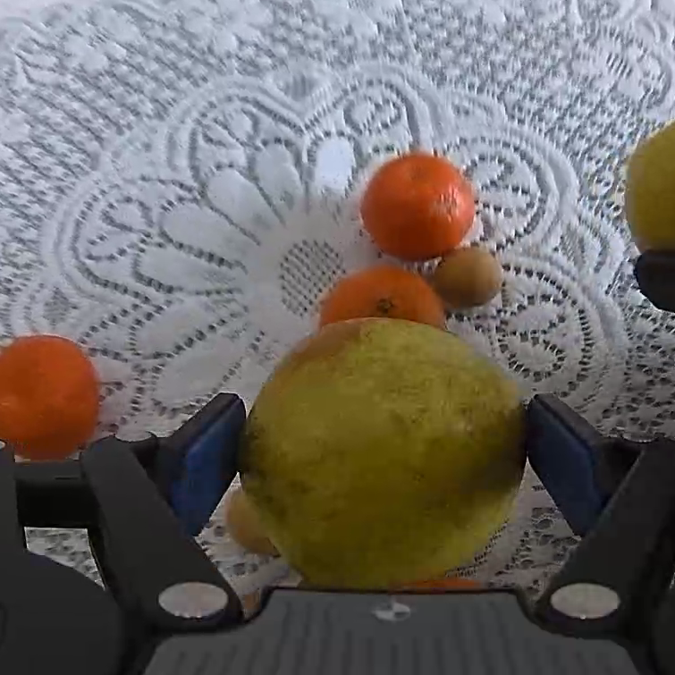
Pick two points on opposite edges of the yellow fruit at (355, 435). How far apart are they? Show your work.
Real span: about 5.7 cm
Opposite edges: (250, 412), (523, 472)
Span in the image = sqrt((523 - 250)^2 + (472 - 412)^2) = 280 px
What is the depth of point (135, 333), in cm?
25.5
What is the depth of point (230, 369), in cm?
24.8
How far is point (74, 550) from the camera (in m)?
0.197
